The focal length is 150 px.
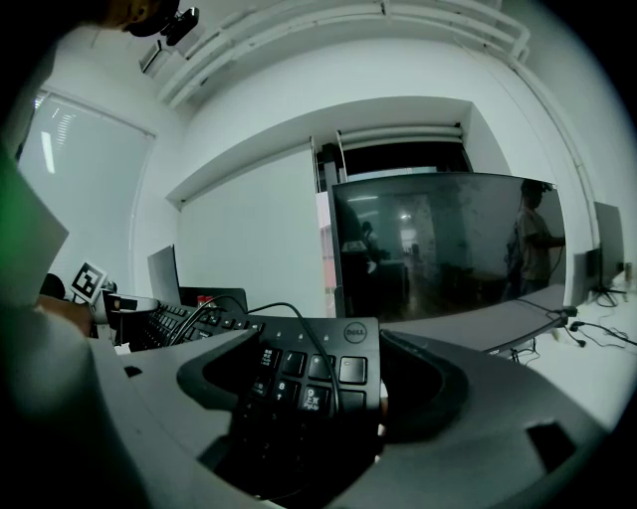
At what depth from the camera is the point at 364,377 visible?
0.248 feet

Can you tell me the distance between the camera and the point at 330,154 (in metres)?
0.731

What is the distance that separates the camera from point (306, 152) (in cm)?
68.5

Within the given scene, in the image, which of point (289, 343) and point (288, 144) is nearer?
point (289, 343)

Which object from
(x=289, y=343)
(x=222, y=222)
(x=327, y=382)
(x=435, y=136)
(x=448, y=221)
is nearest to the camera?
(x=327, y=382)

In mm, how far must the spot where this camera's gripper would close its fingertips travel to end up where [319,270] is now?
548

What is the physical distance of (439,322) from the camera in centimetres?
20.4

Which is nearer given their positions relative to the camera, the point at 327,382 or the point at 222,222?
the point at 327,382

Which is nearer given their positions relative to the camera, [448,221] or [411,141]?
[448,221]

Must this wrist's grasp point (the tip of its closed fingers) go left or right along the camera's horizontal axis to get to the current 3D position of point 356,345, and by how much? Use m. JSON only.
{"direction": "right", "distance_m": 0.033}

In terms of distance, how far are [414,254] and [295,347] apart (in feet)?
0.716

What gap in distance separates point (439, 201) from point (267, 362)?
0.309m

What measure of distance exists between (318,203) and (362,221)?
1.570 ft

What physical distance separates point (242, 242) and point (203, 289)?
322 millimetres

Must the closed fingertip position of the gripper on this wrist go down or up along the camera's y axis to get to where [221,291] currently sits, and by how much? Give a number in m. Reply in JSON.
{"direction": "down", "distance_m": 0.091}

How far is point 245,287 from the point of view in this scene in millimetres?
771

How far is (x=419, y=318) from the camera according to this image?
21.5 centimetres

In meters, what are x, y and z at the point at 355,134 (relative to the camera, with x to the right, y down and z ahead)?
(0.189, -0.624, 0.627)

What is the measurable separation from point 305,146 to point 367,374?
2.966 ft

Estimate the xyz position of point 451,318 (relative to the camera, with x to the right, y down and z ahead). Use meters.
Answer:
(0.228, 0.105, 0.197)

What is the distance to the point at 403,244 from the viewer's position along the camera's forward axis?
22.1cm

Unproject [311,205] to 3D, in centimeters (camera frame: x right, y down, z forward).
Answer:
(-3.4, -24.1, 67.1)

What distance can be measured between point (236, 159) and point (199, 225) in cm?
54.1

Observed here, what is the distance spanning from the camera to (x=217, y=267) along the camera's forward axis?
0.842 m

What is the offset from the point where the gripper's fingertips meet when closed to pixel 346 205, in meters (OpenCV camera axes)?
(0.055, -0.141, 0.138)

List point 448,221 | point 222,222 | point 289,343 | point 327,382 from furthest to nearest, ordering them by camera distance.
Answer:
point 222,222
point 448,221
point 289,343
point 327,382

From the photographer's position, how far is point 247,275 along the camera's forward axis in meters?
0.767
